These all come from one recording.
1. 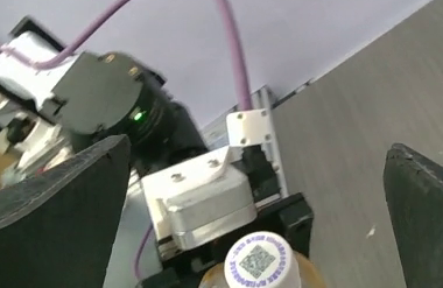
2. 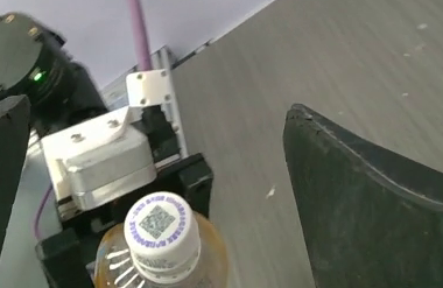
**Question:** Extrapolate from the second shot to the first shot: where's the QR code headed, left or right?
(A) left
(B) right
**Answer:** B

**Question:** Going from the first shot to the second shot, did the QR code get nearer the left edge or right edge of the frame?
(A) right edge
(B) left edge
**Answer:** B

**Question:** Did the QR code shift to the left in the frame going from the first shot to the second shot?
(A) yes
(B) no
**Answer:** A

